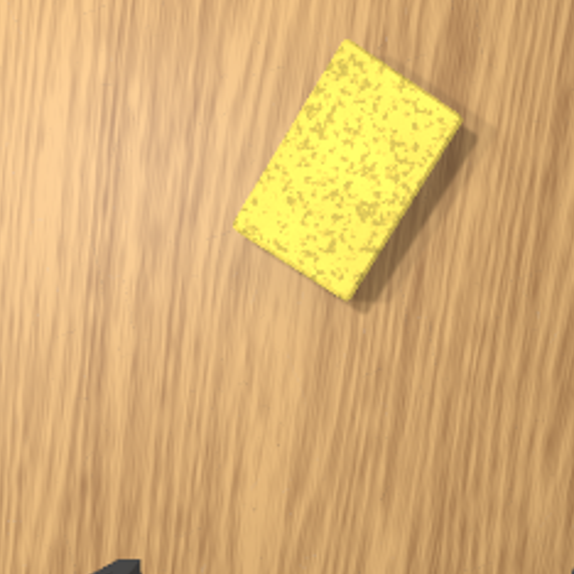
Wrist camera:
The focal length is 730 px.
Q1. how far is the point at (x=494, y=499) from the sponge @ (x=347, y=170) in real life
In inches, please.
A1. Close to 8 inches.

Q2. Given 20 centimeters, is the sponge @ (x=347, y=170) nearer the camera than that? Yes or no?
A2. No

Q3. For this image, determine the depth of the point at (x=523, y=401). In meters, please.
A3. Looks like 0.38 meters.

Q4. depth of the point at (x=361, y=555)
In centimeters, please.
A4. I'd estimate 39 centimeters.

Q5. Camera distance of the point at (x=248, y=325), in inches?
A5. It's about 15 inches away.

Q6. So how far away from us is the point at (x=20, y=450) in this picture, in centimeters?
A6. About 40 centimeters from the camera.

